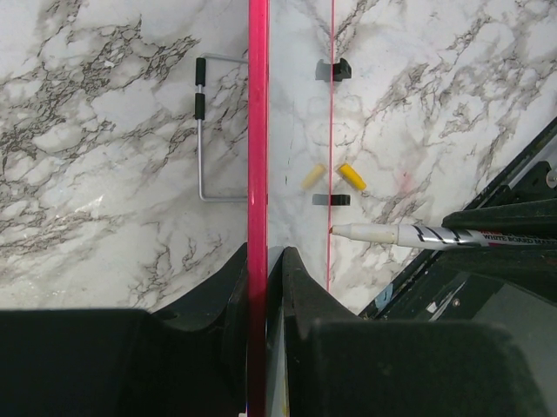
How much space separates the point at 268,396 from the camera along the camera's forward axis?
108mm

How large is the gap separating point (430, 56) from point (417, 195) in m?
0.193

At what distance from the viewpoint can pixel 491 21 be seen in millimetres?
502

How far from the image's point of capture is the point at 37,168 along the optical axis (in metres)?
0.306

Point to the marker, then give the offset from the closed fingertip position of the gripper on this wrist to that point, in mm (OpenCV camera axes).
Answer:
(409, 233), offset (62, -10, -2)

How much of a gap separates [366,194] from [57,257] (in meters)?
0.349

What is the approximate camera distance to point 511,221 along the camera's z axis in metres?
0.129

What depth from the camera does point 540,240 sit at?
125 millimetres

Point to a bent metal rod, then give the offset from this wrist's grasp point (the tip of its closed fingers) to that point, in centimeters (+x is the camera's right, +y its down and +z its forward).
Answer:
(200, 146), offset (-7.7, -8.8, 20.5)

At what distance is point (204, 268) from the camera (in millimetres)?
368

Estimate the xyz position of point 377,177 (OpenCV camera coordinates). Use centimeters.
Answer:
(12.6, -4.6, 44.4)

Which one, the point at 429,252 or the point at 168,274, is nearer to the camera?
the point at 168,274

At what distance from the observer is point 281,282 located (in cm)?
12.7

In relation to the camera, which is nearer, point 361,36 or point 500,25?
point 361,36

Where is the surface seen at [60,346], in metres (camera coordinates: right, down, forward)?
(-0.021, 0.013, 0.033)

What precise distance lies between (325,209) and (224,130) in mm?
149

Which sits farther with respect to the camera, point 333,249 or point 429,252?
point 429,252

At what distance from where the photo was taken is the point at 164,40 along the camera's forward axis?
337 millimetres

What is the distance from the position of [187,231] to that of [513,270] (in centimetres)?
29.4
